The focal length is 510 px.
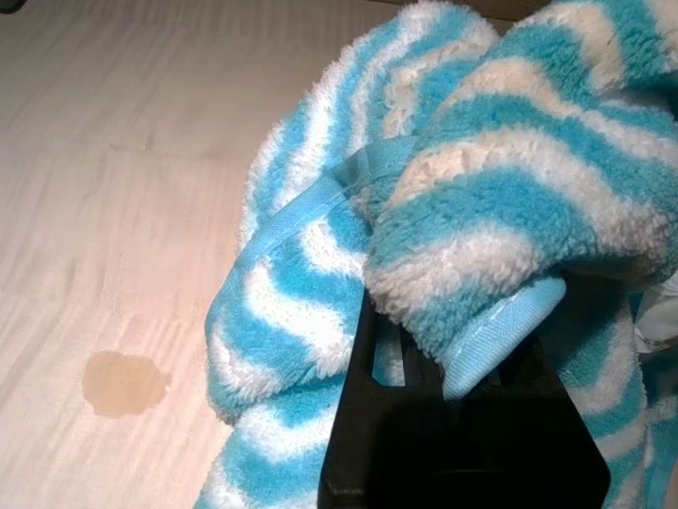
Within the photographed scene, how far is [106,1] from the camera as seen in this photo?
50.4cm

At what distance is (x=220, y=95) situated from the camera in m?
0.45

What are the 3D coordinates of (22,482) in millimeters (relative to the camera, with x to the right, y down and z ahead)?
(-191, 139, 327)

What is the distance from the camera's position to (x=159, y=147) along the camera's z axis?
431mm

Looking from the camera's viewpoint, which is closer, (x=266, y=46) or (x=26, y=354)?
(x=26, y=354)

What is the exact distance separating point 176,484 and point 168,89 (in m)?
0.32

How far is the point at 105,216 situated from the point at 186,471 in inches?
7.95

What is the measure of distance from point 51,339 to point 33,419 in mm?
52

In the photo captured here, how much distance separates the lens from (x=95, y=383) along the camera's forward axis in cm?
35.1

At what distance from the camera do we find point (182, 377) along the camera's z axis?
34.9 cm

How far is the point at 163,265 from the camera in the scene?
0.39 m

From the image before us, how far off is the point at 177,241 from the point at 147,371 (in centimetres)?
9.7

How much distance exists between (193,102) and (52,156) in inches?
4.69

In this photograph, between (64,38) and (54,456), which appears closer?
(54,456)

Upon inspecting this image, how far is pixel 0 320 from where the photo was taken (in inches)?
14.60

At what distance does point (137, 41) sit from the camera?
482 millimetres

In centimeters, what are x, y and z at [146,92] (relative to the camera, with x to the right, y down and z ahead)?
(-16.6, -14.2, 45.6)

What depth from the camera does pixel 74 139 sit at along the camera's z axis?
43.6 cm

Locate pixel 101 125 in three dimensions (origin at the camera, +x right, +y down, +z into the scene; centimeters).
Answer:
(-19.7, -10.8, 44.2)

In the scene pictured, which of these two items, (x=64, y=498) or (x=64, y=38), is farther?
(x=64, y=38)

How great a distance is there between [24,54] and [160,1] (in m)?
0.13
